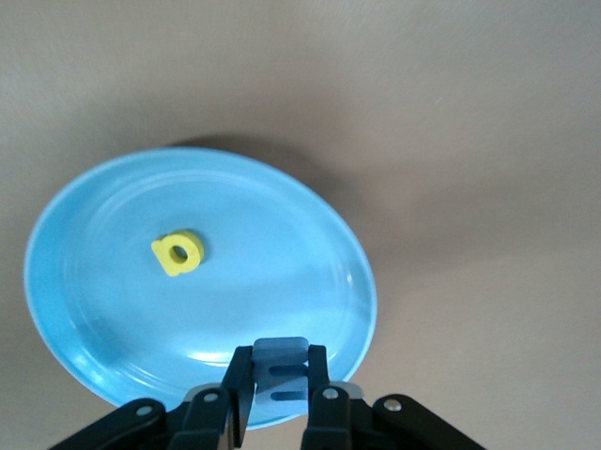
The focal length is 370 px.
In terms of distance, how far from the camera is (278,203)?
0.651 ft

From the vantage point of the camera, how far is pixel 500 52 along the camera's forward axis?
6.84 inches

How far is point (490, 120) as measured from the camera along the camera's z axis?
0.615ft

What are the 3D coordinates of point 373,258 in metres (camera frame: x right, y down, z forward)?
(0.042, 0.018, 0.221)

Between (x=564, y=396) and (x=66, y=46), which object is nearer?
(x=66, y=46)

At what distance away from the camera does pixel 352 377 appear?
263 millimetres

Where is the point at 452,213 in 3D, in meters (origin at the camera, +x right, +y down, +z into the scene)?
(0.086, -0.009, 0.209)

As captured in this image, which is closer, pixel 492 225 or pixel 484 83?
pixel 484 83

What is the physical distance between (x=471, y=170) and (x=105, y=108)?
0.195 metres

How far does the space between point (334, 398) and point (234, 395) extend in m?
0.035

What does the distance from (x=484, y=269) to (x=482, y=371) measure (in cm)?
8.9

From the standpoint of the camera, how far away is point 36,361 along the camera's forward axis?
0.254 metres

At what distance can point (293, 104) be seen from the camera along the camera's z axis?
18.3 cm

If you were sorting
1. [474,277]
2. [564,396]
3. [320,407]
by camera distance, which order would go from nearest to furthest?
[320,407] → [474,277] → [564,396]

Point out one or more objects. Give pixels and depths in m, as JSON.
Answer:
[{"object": "blue plate", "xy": [94, 281], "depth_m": 0.218}]

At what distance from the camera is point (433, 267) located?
0.225 meters

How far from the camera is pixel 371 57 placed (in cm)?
17.4

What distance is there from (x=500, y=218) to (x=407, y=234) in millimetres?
55
